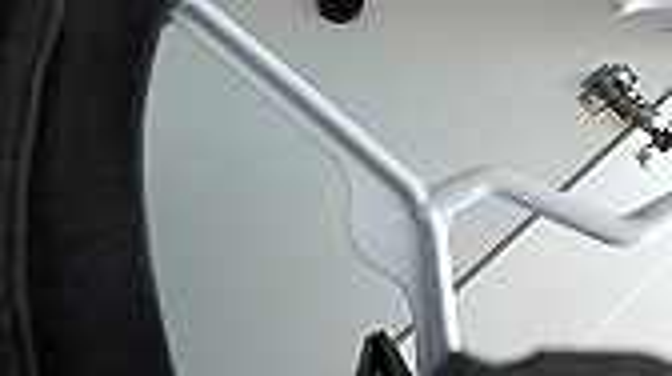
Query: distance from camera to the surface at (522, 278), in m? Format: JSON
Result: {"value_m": 0.280}
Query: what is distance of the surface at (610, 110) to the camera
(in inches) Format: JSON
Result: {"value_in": 11.2}
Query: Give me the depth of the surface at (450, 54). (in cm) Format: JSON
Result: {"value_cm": 28.1}
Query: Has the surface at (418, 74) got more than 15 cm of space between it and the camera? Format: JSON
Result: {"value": true}
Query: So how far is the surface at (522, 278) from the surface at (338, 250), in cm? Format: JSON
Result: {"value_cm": 14.6}
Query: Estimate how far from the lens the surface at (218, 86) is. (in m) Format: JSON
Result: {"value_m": 0.271}
